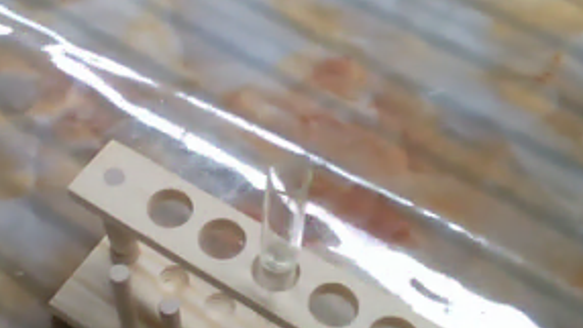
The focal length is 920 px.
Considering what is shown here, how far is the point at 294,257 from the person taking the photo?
39.2cm

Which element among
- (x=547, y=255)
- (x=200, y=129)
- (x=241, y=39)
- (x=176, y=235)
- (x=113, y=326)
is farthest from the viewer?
(x=241, y=39)

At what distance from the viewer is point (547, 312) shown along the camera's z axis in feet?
1.624

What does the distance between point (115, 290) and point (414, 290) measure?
0.555 feet

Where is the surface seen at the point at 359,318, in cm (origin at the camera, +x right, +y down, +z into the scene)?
(2.9, 6.6, 39.4)

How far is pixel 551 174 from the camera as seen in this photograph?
546mm

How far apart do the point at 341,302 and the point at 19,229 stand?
19.8cm

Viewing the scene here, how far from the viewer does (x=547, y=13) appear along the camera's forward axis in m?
0.620

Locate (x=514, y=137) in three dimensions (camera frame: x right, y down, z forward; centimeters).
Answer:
(12.9, -1.5, 56.0)

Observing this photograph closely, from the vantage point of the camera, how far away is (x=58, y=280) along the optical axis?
485 mm

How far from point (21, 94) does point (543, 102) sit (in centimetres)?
31.6

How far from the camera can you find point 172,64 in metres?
0.577

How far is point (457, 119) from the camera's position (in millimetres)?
566

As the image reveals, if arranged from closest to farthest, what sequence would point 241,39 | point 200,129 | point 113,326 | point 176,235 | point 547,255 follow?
point 176,235
point 113,326
point 547,255
point 200,129
point 241,39

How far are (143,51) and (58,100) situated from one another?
65 millimetres

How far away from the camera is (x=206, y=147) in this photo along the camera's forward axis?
0.542 m

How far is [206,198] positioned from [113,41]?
0.662 ft

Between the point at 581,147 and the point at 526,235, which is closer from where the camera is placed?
the point at 526,235

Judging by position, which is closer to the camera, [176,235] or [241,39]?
[176,235]

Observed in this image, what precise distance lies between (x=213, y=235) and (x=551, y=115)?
0.812 ft

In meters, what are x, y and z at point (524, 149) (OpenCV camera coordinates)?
(0.133, -0.008, 0.556)

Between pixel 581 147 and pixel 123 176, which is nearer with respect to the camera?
pixel 123 176

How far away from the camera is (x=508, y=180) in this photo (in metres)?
0.542
